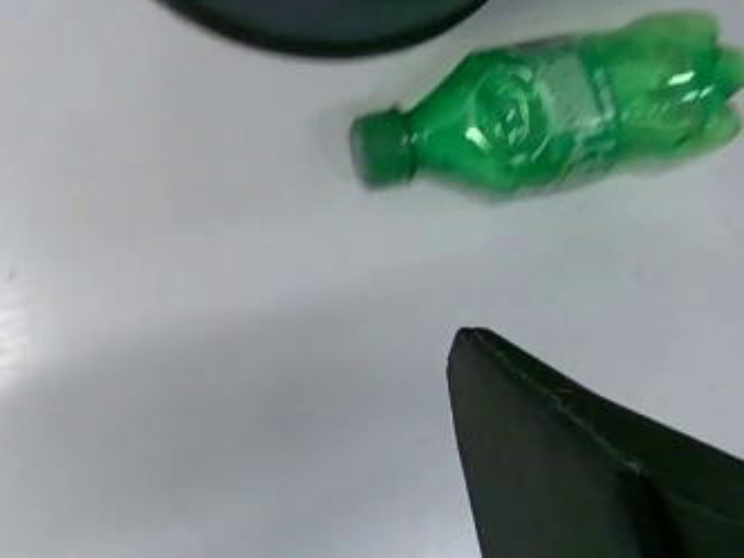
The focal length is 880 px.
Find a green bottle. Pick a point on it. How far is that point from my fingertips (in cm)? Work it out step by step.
Where the fingertips would meet: at (206, 342), depth ≈ 14.9 cm
Green bottle: at (559, 110), depth ≈ 33.7 cm
Ahead = object depth - fingertip depth = 33.7 - 14.9 = 18.8 cm
Right of the fingertips ≈ 12.8 cm
Down from the fingertips ≈ -6.8 cm
Total distance = √(ahead² + right² + down²) = √(18.8² + 12.8² + (-6.8)²) = 23.7 cm
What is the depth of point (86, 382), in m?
0.339
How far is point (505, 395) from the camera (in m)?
0.119
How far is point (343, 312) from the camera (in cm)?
36.5
